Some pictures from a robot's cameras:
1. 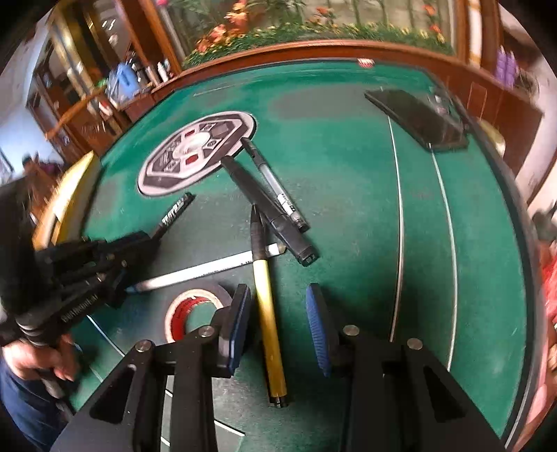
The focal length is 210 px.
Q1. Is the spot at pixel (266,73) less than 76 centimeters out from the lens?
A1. Yes

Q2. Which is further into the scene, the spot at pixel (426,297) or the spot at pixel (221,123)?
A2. spot at pixel (221,123)

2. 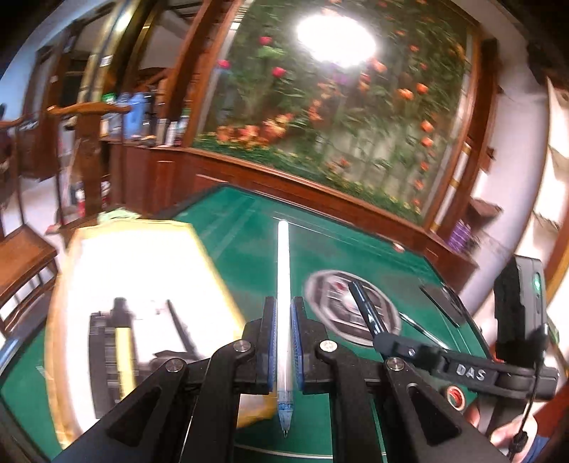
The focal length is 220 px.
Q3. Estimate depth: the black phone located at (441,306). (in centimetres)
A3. 42.9

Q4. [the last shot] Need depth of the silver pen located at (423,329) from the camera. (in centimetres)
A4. 34.2

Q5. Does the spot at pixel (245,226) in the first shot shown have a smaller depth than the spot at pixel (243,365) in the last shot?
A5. No

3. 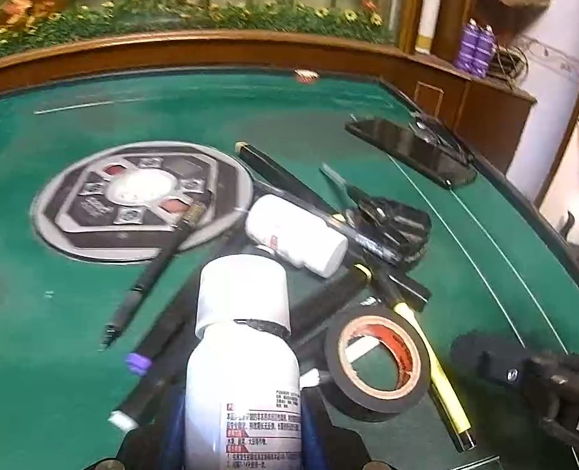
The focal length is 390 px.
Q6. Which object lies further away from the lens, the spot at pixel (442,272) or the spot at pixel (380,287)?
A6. spot at pixel (442,272)

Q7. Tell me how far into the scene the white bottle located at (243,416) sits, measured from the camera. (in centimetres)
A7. 9.5

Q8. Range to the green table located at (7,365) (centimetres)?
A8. 16.5

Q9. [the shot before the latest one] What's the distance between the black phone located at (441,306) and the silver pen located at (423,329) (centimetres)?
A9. 15.2

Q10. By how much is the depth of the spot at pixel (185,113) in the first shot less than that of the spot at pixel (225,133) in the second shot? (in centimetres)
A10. 89.5

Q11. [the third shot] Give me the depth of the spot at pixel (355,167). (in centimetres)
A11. 40.0

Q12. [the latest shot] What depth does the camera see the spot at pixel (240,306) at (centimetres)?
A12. 11.4

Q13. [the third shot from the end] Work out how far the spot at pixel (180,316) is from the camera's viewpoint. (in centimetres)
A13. 12.9

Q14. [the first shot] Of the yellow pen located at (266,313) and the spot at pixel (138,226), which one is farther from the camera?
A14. spot at pixel (138,226)

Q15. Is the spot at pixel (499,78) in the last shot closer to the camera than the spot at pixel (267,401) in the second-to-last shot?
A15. No

